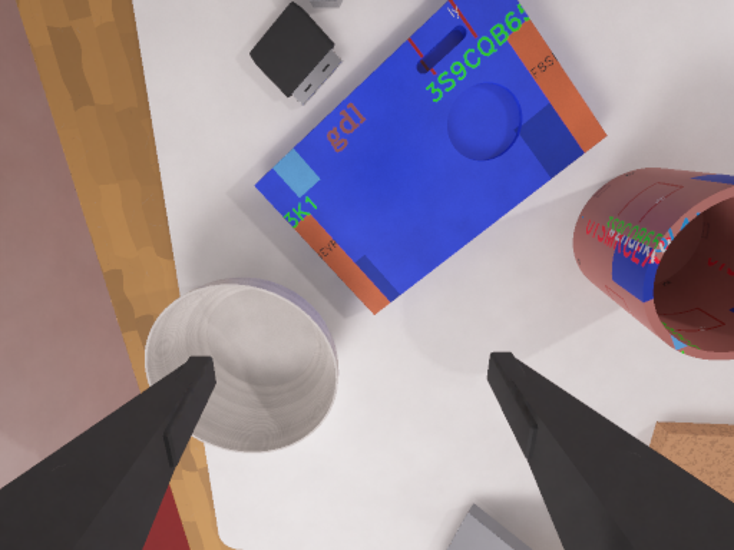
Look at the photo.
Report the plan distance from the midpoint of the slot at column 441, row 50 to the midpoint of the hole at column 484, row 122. 46 mm
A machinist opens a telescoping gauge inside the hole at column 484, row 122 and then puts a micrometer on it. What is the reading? 43 mm
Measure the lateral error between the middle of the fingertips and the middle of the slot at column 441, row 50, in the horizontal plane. 104 mm
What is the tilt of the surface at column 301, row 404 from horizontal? 63 degrees
